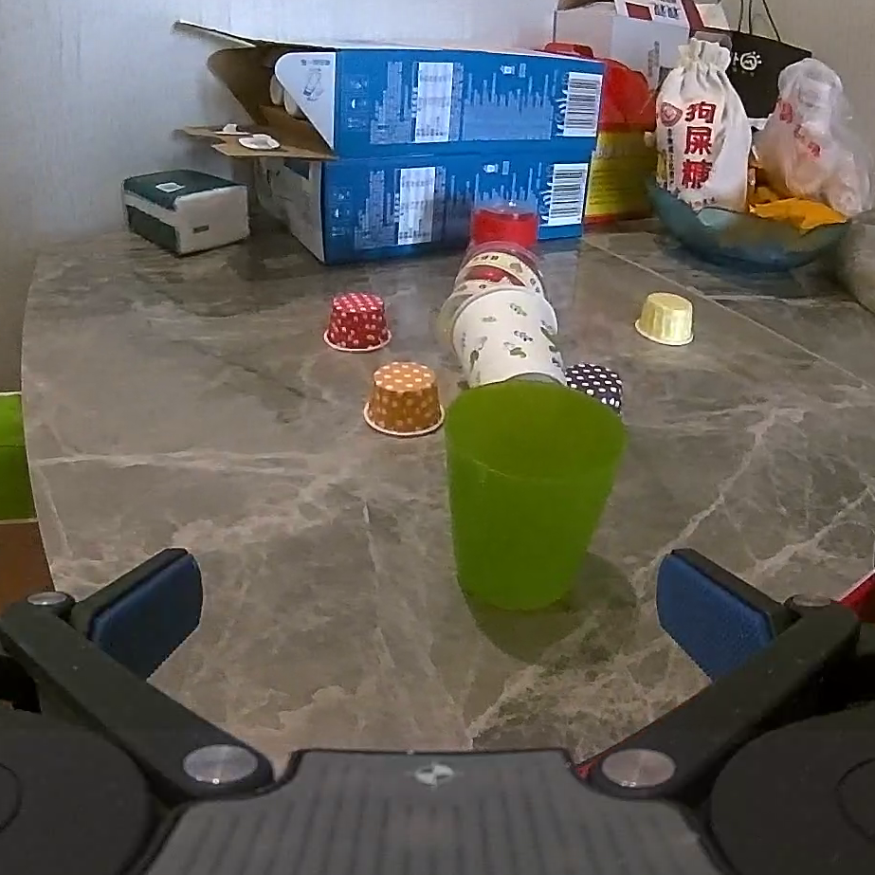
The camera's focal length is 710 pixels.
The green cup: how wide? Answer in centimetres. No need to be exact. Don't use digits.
six centimetres
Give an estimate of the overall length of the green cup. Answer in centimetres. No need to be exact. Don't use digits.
ten centimetres
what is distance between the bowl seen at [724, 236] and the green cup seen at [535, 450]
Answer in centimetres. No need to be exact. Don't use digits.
forty-nine centimetres
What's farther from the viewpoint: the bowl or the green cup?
the bowl
